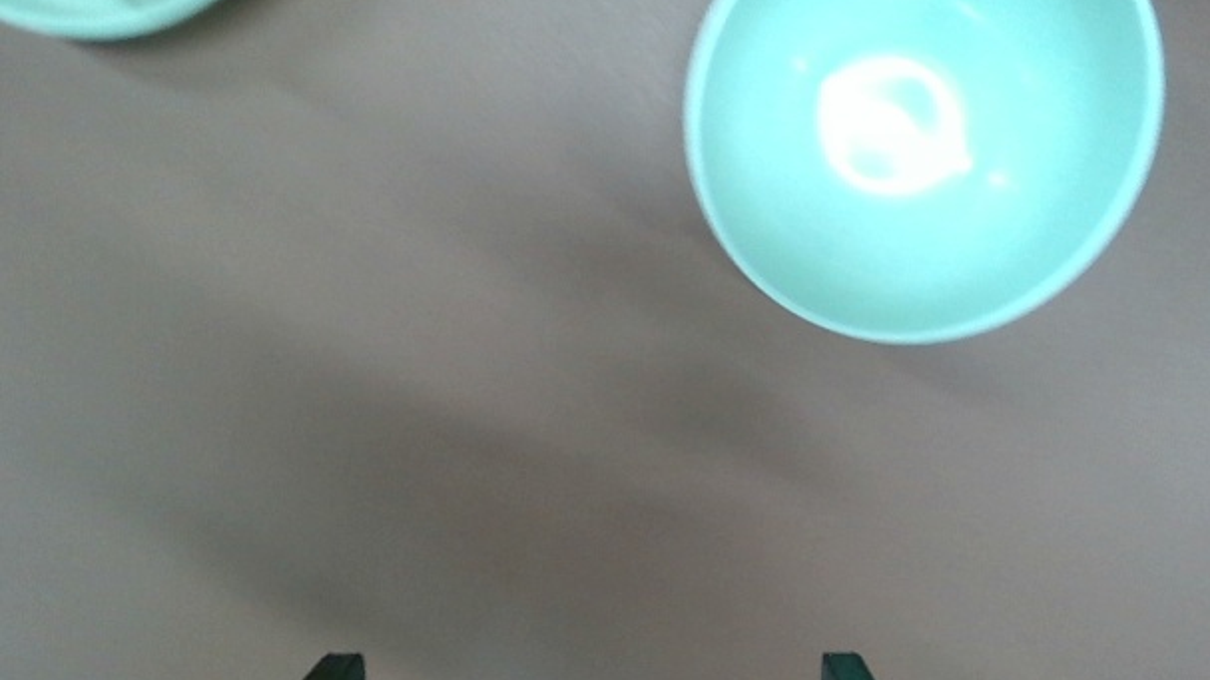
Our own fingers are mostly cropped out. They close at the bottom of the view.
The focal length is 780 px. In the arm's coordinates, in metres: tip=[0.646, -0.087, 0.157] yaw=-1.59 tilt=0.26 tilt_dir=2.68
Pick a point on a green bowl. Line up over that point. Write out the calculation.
Green bowl: at (921, 112)
Where the gripper would land: (662, 403)
Gap right in the picture: about 0.091 m
Gap up in the picture: about 0.112 m
Picture right, in the arm's axes = (cos(yaw), sin(yaw)) = (cos(-1.59), sin(-1.59)) = (-0.019, -1.000)
Picture up, in the arm's axes = (-sin(yaw), cos(yaw)) = (1.000, -0.019)
Move = gap right * picture right + gap up * picture up = 0.091 * (-0.019, -1.000) + 0.112 * (1.000, -0.019) = (0.110, -0.093) m
New position = tip + move = (0.646, -0.087) + (0.110, -0.093) = (0.756, -0.180) m
Distance to move = sqrt(0.110^2 + (-0.093)^2) = 0.144 m
Lined up before moving (within 0.02 m)? 0.144 >= 0.02, so no
